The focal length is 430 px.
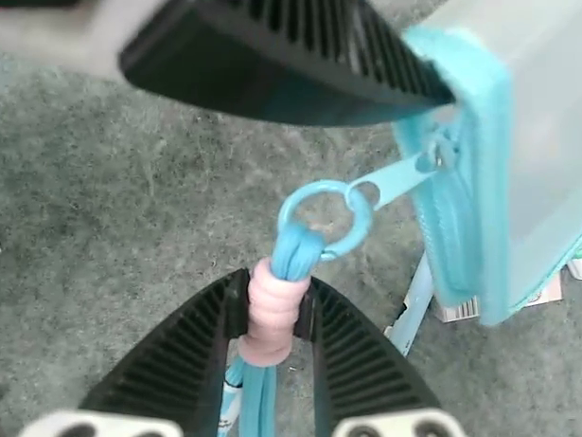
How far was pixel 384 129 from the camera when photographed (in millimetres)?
201

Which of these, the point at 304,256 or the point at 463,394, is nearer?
the point at 304,256

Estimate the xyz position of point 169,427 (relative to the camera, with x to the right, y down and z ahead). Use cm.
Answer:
(-2.1, 3.6, 7.5)

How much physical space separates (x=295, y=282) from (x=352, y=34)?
0.071m

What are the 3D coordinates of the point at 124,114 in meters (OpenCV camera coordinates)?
(-0.073, -0.046, 0.189)

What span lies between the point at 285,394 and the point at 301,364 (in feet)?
0.053

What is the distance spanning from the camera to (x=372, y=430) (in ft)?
0.245

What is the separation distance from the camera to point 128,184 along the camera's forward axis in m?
0.191

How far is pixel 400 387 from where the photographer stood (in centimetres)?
8.6

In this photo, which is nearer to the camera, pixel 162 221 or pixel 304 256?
pixel 304 256

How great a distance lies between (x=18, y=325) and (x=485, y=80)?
20.4 cm

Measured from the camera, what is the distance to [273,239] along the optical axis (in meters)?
0.199

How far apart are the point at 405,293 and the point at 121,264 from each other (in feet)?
0.436

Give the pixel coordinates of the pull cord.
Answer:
(292,249)

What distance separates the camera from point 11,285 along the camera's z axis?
18.8cm

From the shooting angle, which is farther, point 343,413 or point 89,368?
point 89,368

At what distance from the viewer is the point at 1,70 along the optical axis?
183mm

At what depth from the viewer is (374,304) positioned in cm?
20.5
